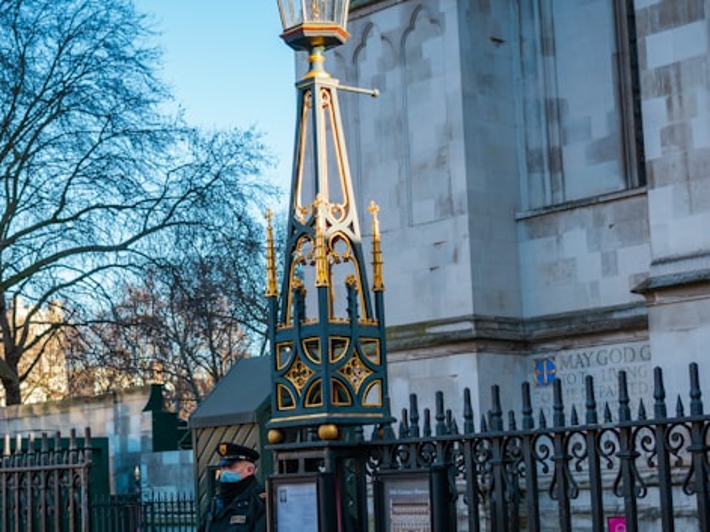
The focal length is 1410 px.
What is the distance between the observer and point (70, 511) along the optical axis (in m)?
8.39

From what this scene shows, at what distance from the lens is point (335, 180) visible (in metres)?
7.39

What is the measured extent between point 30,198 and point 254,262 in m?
9.44

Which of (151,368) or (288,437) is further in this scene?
(151,368)

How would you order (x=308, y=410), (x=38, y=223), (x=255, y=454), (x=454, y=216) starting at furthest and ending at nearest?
(x=38, y=223) > (x=454, y=216) > (x=255, y=454) > (x=308, y=410)

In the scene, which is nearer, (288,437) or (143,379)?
(288,437)

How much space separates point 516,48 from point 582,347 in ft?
15.1

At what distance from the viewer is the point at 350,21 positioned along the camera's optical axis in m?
21.2

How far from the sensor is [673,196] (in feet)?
59.5

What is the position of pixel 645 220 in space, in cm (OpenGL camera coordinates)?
(384, 59, -1943)

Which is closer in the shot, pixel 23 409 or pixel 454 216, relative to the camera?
pixel 454 216

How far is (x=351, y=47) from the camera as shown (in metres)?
21.6

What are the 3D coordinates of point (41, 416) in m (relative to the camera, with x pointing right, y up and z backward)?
(-7.59, -3.65, -33.66)

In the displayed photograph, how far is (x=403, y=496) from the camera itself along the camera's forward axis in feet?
21.8

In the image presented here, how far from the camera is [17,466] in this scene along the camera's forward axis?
888 centimetres

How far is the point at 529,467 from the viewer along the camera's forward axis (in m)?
6.16

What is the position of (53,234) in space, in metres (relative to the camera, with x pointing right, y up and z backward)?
(-6.70, 0.72, -31.07)

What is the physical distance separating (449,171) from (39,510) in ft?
40.9

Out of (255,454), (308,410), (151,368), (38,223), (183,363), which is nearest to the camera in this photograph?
(308,410)

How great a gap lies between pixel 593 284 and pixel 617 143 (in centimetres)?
211

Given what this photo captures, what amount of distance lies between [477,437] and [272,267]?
1.37 meters

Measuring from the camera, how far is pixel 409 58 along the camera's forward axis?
2094 centimetres

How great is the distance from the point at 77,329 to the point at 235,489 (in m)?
26.2
